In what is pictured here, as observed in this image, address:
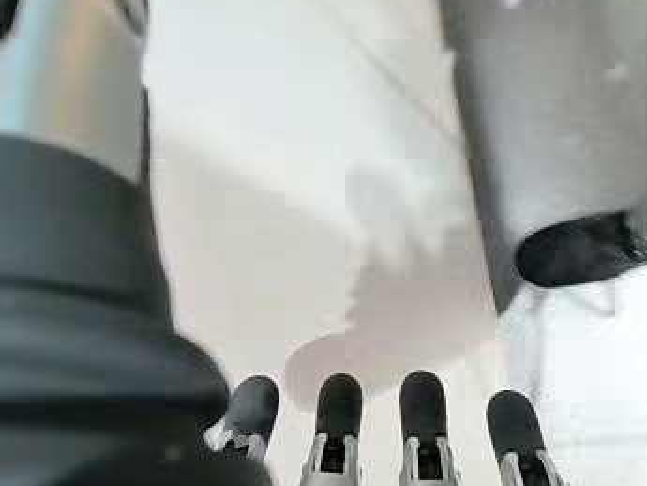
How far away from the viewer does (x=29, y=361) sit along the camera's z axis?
5.3 cm

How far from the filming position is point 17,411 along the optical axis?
0.053m

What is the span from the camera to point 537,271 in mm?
554

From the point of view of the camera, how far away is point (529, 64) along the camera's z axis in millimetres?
595

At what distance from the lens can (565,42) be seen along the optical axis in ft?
1.917

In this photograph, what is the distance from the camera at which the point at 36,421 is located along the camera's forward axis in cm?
5.3

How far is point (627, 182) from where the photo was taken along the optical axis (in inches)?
21.46

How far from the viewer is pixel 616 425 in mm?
513

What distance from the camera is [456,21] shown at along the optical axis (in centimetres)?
63.4
